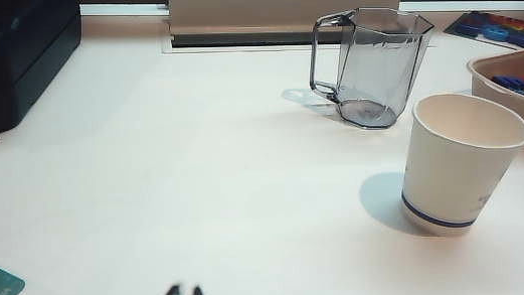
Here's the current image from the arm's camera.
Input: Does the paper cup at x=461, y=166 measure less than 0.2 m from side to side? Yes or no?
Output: Yes.
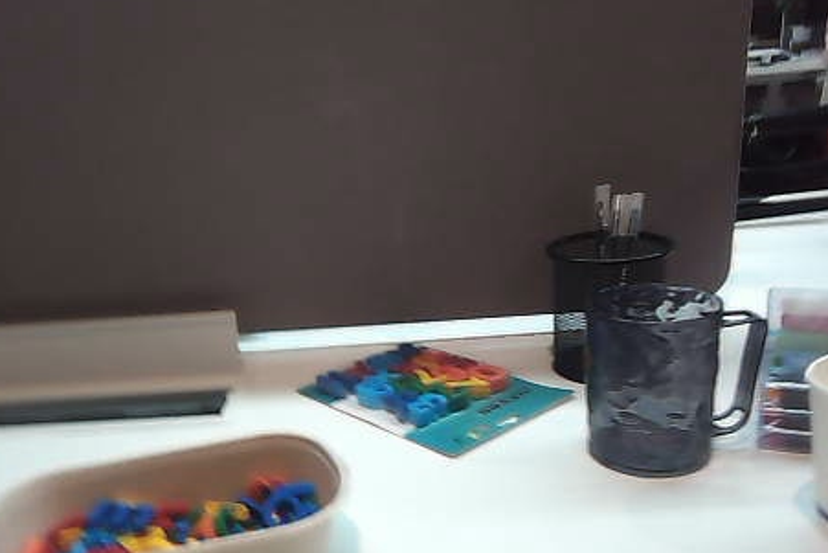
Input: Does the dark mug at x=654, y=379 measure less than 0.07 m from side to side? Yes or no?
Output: No.
